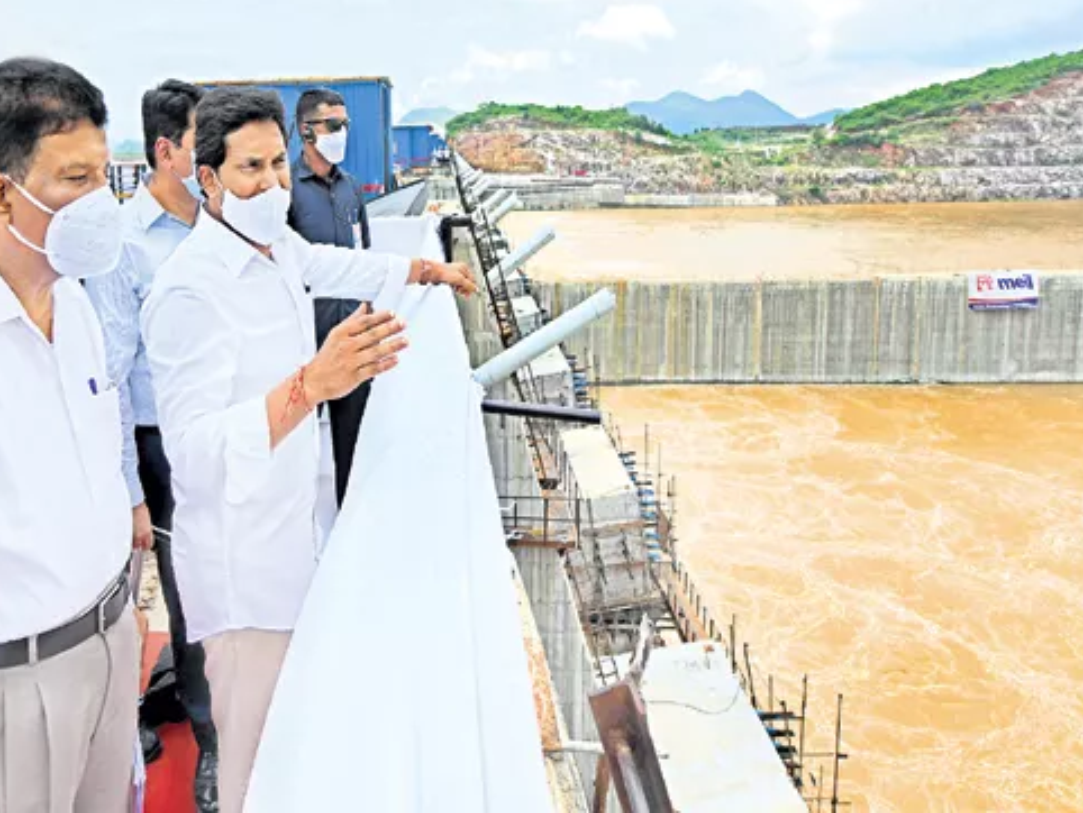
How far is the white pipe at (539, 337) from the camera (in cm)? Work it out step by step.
Edge pixels: (477, 382), (614, 293)
Physical size ≈ 36.6 cm
Size in the image = √((614 − 477)² + (382 − 293)²) = 163 px
Focal length ≈ 970 px
Distance from the camera = focal length × physical size / size in the image = 970 × 36.6 / 163 = 217.8 cm
